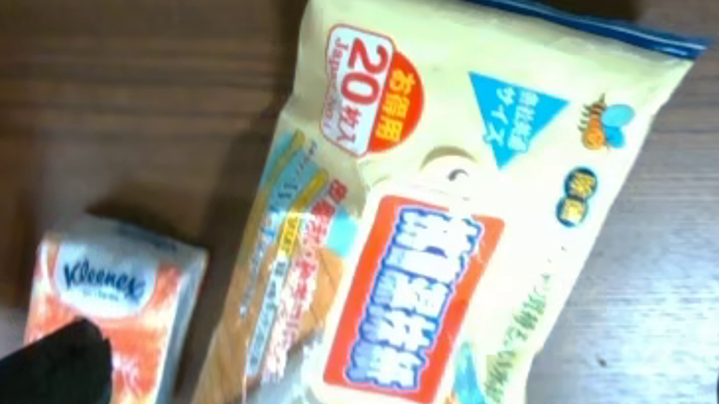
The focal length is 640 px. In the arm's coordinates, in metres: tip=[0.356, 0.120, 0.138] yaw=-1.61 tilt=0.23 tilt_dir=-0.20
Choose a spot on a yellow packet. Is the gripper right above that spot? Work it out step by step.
Yellow packet: pixel (467, 117)
Spot straight below the gripper: (400, 170)
Gap right in the image: about 0.020 m
Gap up in the image: about 0.017 m
Image right, in the arm's axes = (cos(yaw), sin(yaw)) = (cos(-1.61), sin(-1.61)) = (-0.039, -0.999)
Image up, in the arm's axes = (-sin(yaw), cos(yaw)) = (0.999, -0.039)
Move = gap right * image right + gap up * image up = 0.020 * (-0.039, -0.999) + 0.017 * (0.999, -0.039) = (0.016, -0.021) m
New position = tip + move = (0.356, 0.120) + (0.016, -0.021) = (0.372, 0.099) m
Length of the move = sqrt(0.016^2 + (-0.021)^2) = 0.026 m
Lined up (within 0.02 m)? 0.026 >= 0.02, so no
